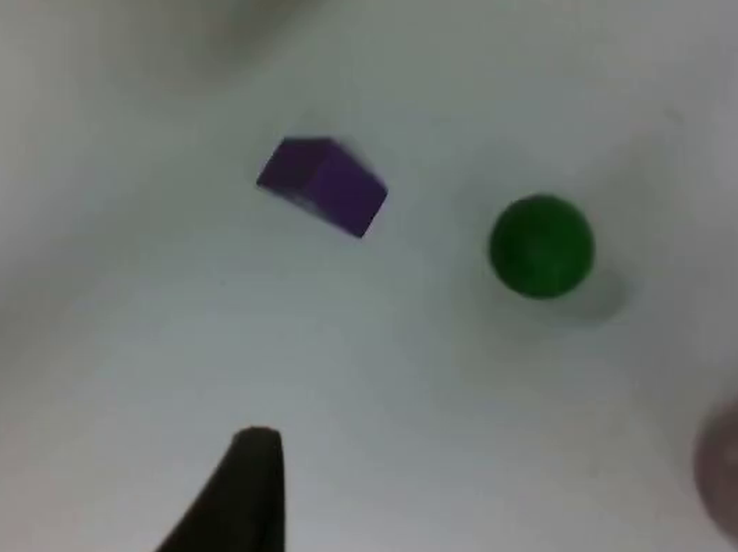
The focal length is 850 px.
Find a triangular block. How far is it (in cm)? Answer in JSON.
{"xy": [320, 185], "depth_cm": 37.3}
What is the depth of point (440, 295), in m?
0.38
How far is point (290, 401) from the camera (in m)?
0.37
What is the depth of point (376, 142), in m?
0.41
